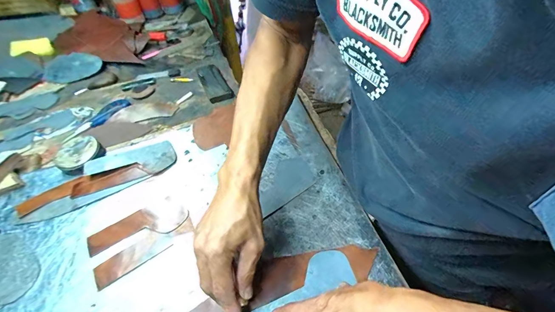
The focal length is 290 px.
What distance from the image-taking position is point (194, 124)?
56.5 centimetres

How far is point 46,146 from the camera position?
2.005 feet

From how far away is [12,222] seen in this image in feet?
1.519

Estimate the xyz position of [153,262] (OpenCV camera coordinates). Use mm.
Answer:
(-172, 147, 399)

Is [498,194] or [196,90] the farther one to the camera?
[196,90]

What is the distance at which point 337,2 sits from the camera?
0.741 feet

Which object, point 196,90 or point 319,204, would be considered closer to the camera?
point 319,204

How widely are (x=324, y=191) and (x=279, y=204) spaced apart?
0.070m

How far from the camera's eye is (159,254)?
0.406m

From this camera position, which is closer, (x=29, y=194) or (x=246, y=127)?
(x=246, y=127)

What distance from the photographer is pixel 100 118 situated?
0.638 meters

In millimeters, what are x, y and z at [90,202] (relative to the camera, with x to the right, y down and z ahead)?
(-306, 76, 474)

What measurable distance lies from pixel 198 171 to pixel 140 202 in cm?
10.1

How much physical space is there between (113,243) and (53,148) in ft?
1.071

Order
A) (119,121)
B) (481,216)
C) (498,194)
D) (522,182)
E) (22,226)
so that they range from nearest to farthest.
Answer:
(522,182) → (498,194) → (481,216) → (22,226) → (119,121)

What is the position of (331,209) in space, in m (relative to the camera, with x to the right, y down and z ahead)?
(0.079, 0.077, 0.420)

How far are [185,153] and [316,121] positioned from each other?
0.248m

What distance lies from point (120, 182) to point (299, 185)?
0.307 m

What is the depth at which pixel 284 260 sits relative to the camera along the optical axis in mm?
383

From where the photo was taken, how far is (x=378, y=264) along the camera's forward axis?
362 mm

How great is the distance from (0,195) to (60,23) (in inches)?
26.97

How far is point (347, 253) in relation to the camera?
37.6 cm

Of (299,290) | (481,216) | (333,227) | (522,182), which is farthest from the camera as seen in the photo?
(333,227)
